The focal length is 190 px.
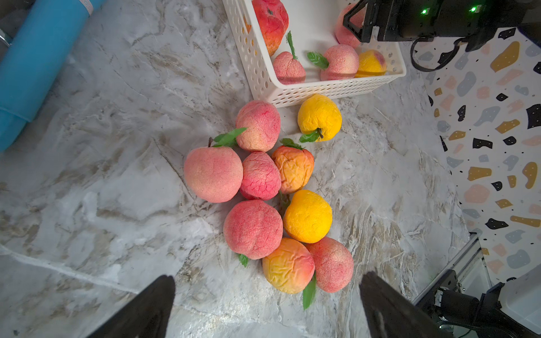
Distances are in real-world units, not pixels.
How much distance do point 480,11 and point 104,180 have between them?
0.483 metres

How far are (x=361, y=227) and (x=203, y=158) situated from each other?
1.103 feet

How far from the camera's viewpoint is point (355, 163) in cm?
40.5

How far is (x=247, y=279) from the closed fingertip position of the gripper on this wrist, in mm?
197

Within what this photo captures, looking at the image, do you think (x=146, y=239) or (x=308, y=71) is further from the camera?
(x=308, y=71)

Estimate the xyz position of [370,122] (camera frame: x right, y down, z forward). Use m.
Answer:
(0.244, -0.119, 0.450)

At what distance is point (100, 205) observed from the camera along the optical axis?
8.29 inches

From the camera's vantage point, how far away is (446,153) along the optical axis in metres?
0.635

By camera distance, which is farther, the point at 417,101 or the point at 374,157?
the point at 417,101

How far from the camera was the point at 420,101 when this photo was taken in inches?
22.62

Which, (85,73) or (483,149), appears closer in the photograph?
(85,73)

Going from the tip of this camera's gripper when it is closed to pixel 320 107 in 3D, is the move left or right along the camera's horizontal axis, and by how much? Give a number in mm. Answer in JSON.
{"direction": "right", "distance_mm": 83}

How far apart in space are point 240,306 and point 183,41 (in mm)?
363

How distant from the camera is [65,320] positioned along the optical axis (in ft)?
0.610

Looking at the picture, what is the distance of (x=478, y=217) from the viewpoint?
0.601 m

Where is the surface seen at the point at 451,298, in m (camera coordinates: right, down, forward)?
(0.420, 0.262, 0.432)

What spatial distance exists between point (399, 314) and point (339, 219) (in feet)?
1.017

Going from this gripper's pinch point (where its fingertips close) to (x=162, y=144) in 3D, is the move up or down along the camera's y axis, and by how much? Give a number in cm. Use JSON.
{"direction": "up", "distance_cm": 8.9}

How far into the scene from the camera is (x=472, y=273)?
0.557m

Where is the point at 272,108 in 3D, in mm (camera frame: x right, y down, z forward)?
(6, -82, 247)

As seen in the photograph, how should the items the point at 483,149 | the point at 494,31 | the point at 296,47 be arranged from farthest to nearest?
the point at 483,149 → the point at 296,47 → the point at 494,31

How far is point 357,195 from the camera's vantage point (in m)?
0.393

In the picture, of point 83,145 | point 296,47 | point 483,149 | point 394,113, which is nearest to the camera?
point 83,145

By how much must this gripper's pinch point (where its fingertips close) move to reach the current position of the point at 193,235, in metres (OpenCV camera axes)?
(-0.096, 0.023, 0.152)

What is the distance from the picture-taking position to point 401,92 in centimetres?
53.3

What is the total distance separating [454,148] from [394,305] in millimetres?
789

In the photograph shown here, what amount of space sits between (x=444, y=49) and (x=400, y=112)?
0.284m
